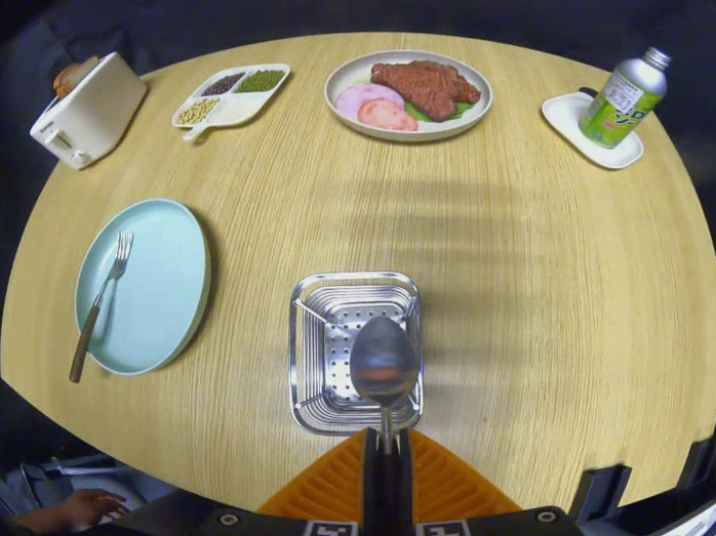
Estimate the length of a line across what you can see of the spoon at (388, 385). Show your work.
Physical size: about 2.8 cm
Edge pixels: (351, 378), (410, 390)
Apparent size = sqrt((410 - 351)^2 + (390 - 378)^2) = 60 px
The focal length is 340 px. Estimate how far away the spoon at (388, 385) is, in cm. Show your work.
Distance from the camera = focal length * physical size / apparent size = 340 * 2.8 / 60 = 15.9 cm
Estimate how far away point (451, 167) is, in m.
0.330
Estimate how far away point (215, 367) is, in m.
0.286
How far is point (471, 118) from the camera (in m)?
0.333
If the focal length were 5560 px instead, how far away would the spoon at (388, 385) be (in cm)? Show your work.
Distance from the camera = focal length * physical size / apparent size = 5560 * 2.8 / 60 = 259.5 cm
